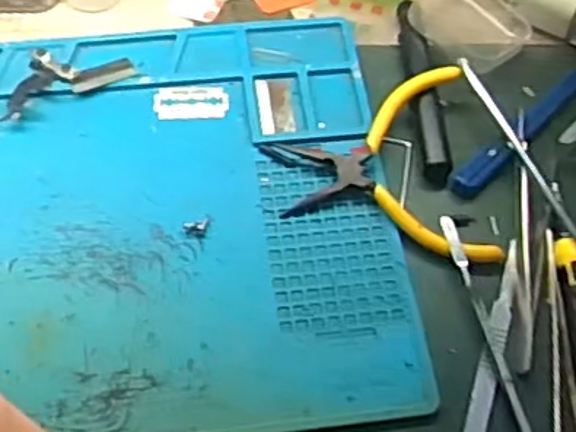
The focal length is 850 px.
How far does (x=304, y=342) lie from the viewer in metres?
0.417

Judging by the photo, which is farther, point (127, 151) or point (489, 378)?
point (127, 151)

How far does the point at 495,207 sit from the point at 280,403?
15.8cm

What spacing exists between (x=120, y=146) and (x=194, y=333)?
0.119 m

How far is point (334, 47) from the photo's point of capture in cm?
50.9

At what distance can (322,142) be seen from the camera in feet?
1.563

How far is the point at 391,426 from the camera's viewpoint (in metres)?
0.400

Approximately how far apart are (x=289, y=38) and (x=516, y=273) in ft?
0.637

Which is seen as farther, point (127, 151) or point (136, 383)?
point (127, 151)

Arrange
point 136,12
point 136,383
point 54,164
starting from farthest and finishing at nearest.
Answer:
point 136,12 → point 54,164 → point 136,383

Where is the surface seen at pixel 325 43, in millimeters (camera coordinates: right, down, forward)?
(23, -105, 512)

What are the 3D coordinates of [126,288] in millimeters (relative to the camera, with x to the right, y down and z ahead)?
(-81, 36, 426)

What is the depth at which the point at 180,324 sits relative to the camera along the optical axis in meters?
0.418

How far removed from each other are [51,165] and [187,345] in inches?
5.07

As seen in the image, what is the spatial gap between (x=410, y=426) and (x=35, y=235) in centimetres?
21.0

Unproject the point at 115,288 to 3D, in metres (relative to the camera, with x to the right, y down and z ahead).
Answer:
(-0.086, 0.036, 0.426)

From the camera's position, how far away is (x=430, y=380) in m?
0.406

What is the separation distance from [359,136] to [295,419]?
0.525 feet

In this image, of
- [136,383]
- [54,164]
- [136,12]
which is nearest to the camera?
[136,383]

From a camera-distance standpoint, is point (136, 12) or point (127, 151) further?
point (136, 12)

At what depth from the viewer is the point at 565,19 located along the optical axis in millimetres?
505

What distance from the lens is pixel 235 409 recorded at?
397 mm

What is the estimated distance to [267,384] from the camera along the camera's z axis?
40.5 centimetres
